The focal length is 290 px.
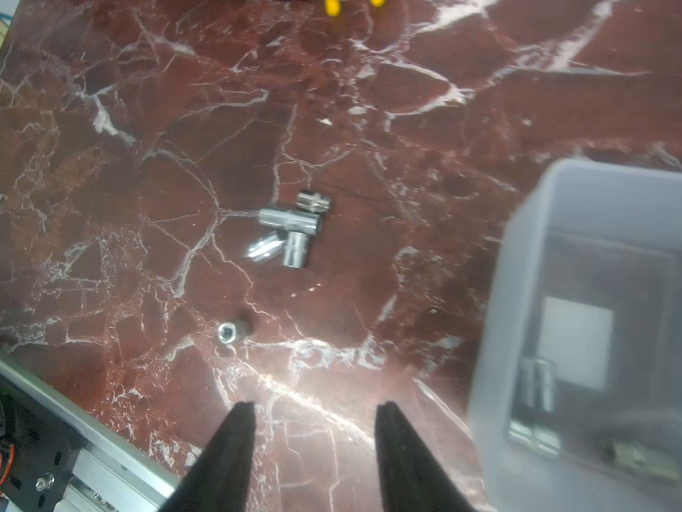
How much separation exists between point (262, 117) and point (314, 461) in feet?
0.864

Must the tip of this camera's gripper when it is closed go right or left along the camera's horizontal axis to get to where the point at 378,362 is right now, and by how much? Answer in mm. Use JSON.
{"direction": "right", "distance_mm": 35}

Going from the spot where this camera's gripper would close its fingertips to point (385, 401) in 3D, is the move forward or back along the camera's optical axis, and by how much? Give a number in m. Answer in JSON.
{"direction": "forward", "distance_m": 0.112}

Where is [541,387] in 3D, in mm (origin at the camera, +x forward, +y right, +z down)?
(192, 121, 75)

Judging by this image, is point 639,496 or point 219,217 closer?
point 639,496

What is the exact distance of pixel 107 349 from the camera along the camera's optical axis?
248mm

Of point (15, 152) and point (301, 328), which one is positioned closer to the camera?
point (301, 328)

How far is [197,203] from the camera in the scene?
252 mm

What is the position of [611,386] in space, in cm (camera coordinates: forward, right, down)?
(18.8, 15.8, 7.2)

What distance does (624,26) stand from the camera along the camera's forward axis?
0.215 metres

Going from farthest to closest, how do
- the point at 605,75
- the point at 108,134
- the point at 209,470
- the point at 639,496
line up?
the point at 108,134
the point at 605,75
the point at 639,496
the point at 209,470

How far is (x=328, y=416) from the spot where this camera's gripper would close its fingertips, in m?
0.130

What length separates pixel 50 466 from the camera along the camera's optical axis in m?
0.228

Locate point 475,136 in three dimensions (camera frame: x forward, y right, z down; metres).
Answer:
(0.221, 0.097, -0.081)

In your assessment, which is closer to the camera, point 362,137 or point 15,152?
point 362,137

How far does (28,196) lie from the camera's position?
289 millimetres

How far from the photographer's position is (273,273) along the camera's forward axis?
232 mm

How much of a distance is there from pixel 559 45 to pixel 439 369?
0.229 meters

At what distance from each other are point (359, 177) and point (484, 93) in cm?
10.6

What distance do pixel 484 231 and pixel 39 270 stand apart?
42.4cm

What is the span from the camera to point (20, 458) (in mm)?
233

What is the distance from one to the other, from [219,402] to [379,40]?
30.8 centimetres

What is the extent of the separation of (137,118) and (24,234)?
17.8 centimetres

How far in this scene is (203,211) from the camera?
9.83 inches

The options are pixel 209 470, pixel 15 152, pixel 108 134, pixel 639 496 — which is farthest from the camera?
pixel 15 152

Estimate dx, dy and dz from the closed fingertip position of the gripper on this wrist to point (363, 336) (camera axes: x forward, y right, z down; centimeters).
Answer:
(11.9, 2.5, 0.6)

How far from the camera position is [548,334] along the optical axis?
19.6 centimetres
